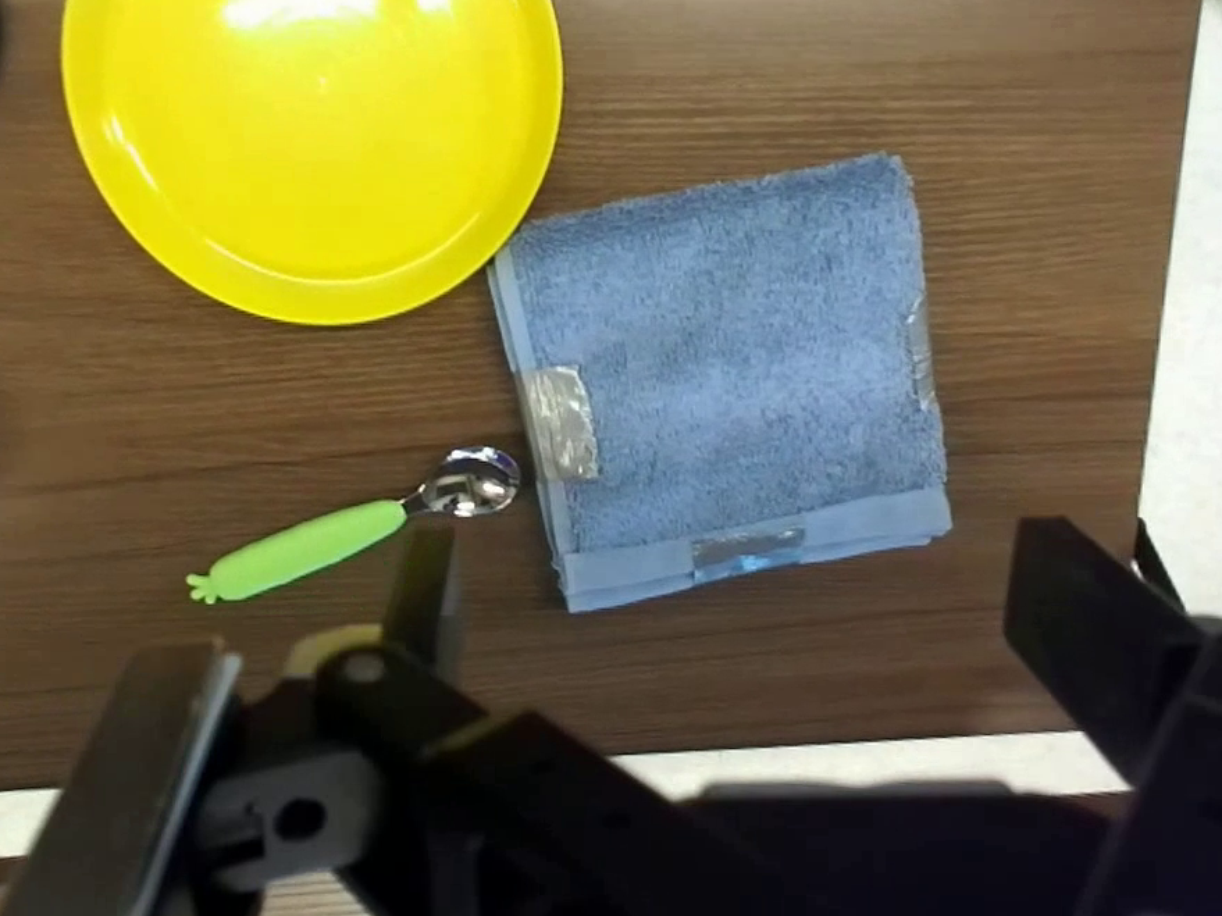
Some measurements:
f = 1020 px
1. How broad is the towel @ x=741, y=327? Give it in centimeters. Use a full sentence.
The physical width of the towel @ x=741, y=327 comes out to 17.6 cm.
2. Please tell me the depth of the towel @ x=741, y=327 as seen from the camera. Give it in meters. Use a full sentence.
The camera is separated from the towel @ x=741, y=327 by 0.427 m.
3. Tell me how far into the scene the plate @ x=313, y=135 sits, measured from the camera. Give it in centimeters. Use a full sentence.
The camera sees the plate @ x=313, y=135 at a depth of 41.0 cm.
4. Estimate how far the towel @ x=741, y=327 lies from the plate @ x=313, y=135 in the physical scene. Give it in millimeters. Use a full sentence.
Measured point to point, the plate @ x=313, y=135 and the towel @ x=741, y=327 are 191 mm apart.
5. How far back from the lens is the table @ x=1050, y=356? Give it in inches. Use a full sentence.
Relative to the camera, the table @ x=1050, y=356 sits at a depth of 18.0 in.
